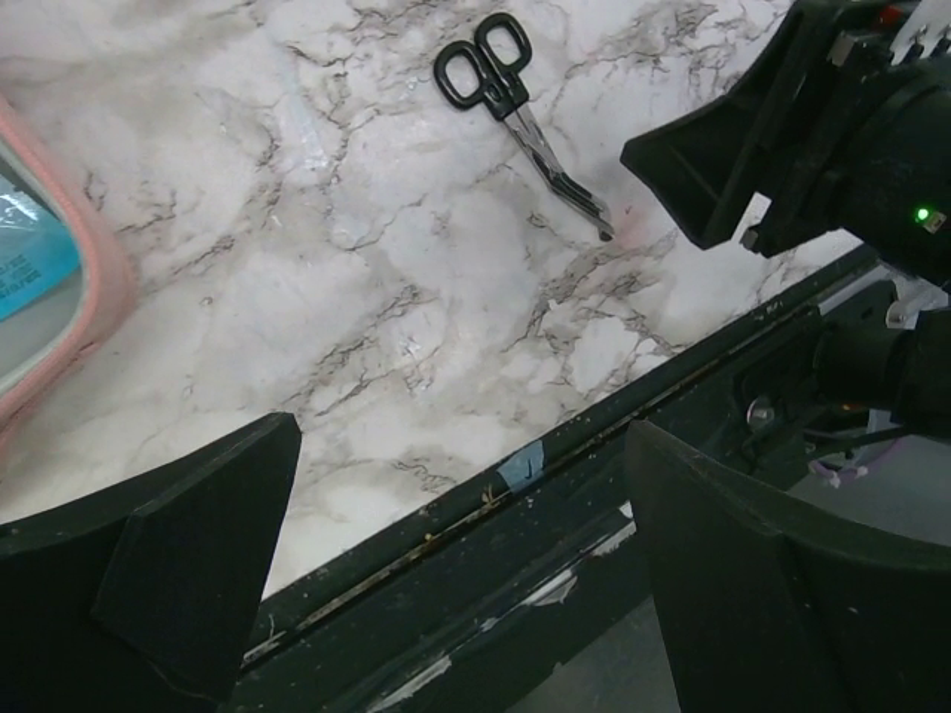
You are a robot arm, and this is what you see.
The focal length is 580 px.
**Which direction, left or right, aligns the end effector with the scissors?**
Right

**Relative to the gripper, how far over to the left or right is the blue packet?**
15.9cm to the left

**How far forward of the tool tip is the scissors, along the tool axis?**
About 24.2cm

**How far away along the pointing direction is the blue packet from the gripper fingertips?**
About 9.0cm

